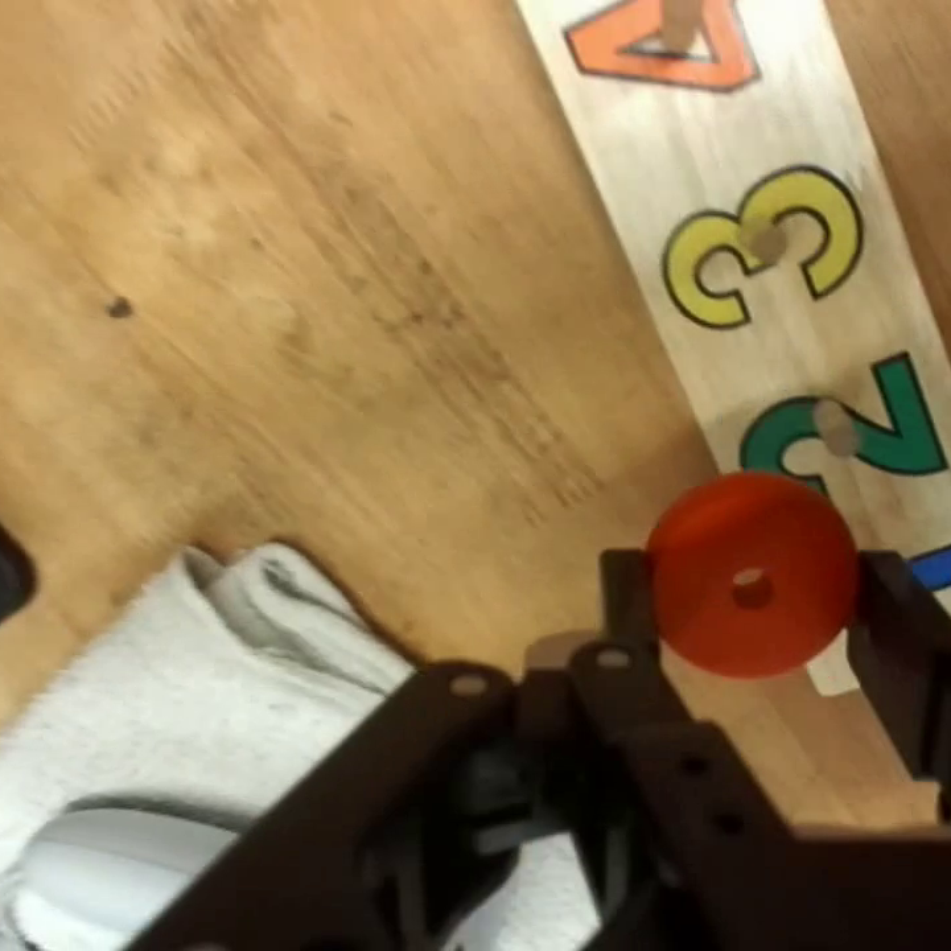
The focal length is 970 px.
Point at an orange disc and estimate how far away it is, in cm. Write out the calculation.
Location: (715, 573)
Edges: (752, 473), (752, 679)
Size in the image = 679 - 473 = 206 px
Actual size ≈ 3.5 cm
Depth = focal length · actual size / size in the image = 970 · 3.5 / 206 = 16.5 cm
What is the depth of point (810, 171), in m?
0.20
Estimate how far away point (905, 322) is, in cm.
21.1
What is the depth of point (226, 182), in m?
0.22
